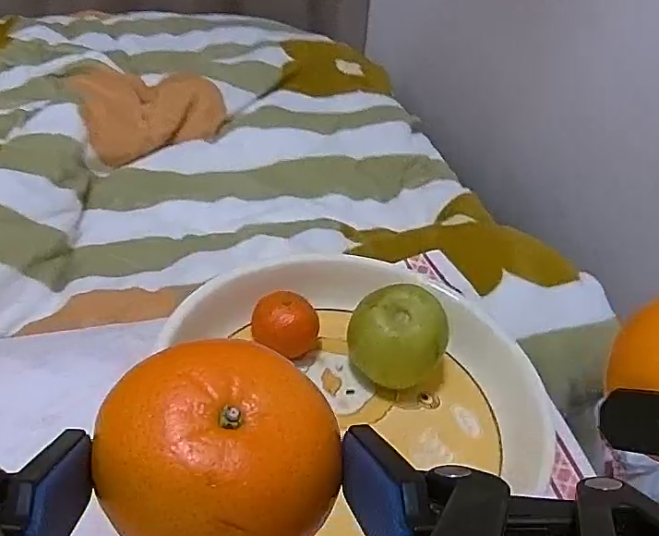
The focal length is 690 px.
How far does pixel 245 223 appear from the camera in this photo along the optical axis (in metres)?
0.764

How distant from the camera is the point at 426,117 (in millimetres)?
1247

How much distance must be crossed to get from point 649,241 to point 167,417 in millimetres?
816

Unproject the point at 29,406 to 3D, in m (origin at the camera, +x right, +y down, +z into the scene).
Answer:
(-0.147, 0.069, 0.313)

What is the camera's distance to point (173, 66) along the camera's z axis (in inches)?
40.53

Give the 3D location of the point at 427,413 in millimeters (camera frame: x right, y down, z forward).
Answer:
(53, 76, 356)

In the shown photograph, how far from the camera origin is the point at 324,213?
2.604 ft

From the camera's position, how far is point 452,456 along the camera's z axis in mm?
337

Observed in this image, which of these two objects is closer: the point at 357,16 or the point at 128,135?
the point at 128,135

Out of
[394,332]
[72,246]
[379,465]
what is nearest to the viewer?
[379,465]

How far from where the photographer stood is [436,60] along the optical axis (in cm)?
118.9

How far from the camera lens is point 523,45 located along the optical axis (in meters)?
0.975

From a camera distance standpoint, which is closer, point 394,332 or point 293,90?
point 394,332

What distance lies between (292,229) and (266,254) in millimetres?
79

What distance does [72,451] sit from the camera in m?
0.125

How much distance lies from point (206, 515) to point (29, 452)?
206 millimetres

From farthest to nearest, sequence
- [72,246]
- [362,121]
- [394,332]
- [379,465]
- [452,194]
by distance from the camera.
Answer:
1. [362,121]
2. [452,194]
3. [72,246]
4. [394,332]
5. [379,465]

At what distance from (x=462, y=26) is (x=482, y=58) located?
0.238 feet

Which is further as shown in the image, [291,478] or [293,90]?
[293,90]

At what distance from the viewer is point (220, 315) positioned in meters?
0.360

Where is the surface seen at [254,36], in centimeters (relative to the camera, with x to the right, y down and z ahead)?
(-12.4, -40.8, 116.8)

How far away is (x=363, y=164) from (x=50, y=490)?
31.52 inches

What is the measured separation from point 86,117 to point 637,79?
0.694 meters
